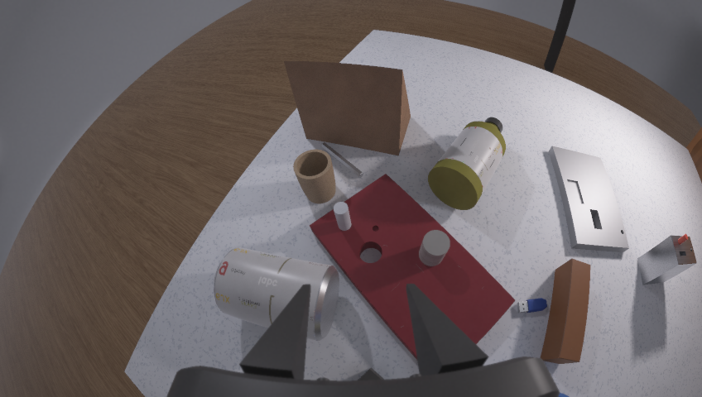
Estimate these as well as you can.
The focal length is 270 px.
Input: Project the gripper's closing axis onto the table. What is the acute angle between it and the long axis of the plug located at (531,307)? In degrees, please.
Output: 5
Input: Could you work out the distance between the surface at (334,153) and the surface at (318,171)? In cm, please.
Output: 5
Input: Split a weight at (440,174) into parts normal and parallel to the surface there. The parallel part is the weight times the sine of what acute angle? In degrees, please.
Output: 90
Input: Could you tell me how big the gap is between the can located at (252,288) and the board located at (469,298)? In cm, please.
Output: 1
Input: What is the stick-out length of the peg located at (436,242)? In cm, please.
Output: 3
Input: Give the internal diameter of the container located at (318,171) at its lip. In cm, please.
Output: 4
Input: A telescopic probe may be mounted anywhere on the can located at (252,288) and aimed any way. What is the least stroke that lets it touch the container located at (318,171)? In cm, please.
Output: 9
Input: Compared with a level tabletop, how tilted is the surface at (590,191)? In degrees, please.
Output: 0
